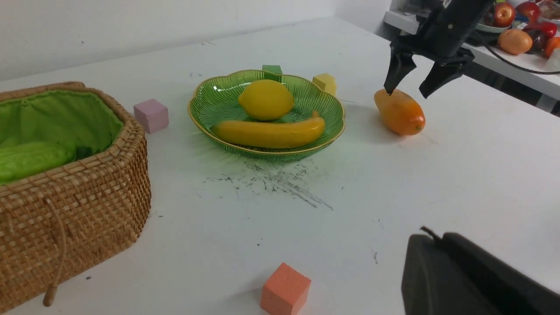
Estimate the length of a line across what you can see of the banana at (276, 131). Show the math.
Real size ~ 15.9 cm
Edges: (219, 138), (324, 127)
Apparent size = sqrt((324 - 219)**2 + (138 - 127)**2) = 106 px
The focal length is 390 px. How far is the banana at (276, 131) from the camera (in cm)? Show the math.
Depth = focal length * real size / apparent size = 390 * 15.9 / 106 = 58.5 cm
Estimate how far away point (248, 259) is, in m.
0.45
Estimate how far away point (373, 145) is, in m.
0.67
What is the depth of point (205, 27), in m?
0.89
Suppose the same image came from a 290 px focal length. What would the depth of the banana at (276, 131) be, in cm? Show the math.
Depth = focal length * real size / apparent size = 290 * 15.9 / 106 = 43.5 cm
